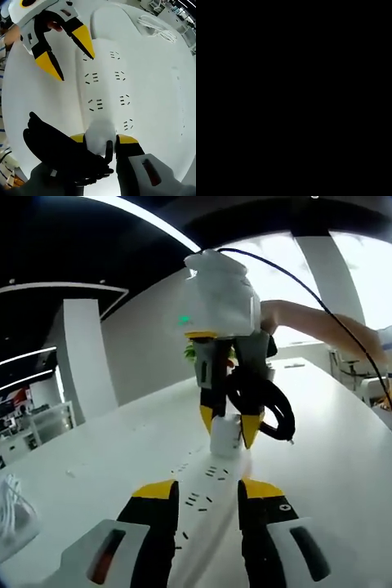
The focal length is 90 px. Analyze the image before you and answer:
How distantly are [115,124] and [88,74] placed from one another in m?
0.10

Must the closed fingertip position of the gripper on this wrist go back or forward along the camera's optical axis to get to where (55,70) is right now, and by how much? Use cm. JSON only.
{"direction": "back", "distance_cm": 2.6}

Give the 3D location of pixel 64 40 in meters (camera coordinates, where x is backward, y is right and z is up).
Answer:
(-0.178, -0.087, 0.148)

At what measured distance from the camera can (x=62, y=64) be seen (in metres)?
0.17

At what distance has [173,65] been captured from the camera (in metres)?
0.23

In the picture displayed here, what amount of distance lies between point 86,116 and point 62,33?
0.755 ft

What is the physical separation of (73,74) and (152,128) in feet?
0.78

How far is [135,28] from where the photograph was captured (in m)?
0.22

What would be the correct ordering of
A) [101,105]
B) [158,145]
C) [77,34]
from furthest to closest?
[158,145] → [101,105] → [77,34]

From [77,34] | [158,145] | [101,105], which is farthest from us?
[158,145]

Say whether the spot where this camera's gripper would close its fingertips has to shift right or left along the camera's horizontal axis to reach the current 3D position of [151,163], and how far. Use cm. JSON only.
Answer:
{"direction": "right", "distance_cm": 2.6}

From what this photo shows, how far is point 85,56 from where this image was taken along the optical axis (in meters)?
0.15

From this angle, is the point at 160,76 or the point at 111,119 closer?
the point at 111,119

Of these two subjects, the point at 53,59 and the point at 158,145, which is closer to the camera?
the point at 53,59

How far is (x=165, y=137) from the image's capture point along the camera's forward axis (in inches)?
7.68

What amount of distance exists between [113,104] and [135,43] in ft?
0.68

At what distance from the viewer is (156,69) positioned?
20.9 cm

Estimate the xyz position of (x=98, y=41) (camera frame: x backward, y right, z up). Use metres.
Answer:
(-0.163, -0.001, 0.126)

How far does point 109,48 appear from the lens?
168mm

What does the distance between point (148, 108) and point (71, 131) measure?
0.19 metres

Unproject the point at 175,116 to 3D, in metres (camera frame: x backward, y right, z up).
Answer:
(-0.205, 0.269, -0.065)

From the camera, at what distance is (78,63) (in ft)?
0.52

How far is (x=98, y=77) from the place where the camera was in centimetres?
15.1

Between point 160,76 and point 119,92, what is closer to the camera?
point 119,92

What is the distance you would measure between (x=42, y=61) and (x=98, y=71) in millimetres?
97

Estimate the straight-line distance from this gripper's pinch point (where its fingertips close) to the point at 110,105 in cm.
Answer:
4.8

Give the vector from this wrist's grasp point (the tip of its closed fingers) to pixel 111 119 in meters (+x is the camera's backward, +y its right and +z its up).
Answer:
(-0.022, 0.007, 0.018)
